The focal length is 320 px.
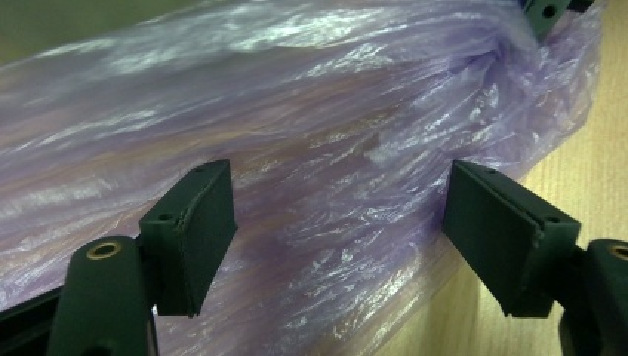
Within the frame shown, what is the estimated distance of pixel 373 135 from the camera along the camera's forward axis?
0.105 metres

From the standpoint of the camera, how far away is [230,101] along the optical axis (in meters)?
0.118

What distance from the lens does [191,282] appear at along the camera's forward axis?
0.224ft

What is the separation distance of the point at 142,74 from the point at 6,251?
7.4 cm

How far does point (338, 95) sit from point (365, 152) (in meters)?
0.027

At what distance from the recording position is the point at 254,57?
0.420 feet

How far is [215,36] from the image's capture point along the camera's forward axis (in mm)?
136

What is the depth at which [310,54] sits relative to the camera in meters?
0.127

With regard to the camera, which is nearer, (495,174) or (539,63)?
(495,174)

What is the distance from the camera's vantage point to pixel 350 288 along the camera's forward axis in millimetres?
86

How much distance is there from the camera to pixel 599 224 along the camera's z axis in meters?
0.104

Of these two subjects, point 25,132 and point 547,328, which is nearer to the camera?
point 547,328

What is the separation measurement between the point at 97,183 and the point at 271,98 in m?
0.065

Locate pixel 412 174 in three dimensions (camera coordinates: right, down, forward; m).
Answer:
(0.030, -0.001, 0.098)

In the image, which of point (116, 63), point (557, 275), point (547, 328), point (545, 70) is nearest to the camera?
point (557, 275)

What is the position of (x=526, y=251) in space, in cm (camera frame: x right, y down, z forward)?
(4.3, 1.5, 6.4)

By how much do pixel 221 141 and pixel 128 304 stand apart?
0.067 meters
